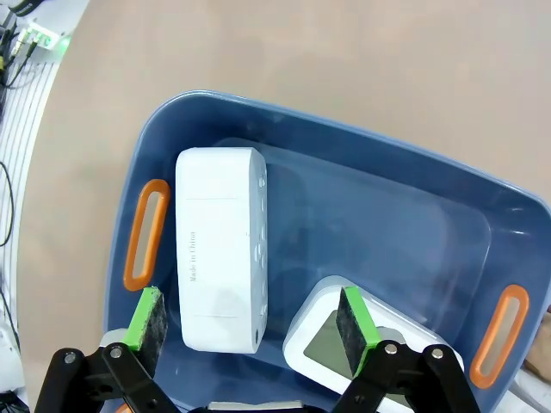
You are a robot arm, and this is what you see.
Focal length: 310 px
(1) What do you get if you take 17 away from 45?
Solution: Taking 17 away from 45 leaves 28.
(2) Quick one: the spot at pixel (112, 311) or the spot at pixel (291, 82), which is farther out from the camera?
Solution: The spot at pixel (291, 82)
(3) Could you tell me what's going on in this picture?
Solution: A blue plastic tub with orange handles sits on a light tan surface, with two white objects inside it. One is a long white block and the other has a greyish-green screen. Dark gripper arms with green-edged fingers reach in from the bottom, and some cables are visible at the left.
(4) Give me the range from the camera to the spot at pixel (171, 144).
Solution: 20.0 centimetres
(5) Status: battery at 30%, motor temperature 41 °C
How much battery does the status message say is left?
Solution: 30%
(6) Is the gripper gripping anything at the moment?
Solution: No, its fingers are spread apart and nothing appears to be gripped between them.
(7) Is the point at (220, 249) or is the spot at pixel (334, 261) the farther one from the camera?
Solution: The spot at pixel (334, 261)
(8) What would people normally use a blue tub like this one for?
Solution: It is normally used for storing or carrying things.
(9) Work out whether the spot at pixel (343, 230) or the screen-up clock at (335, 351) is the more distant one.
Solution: The spot at pixel (343, 230)
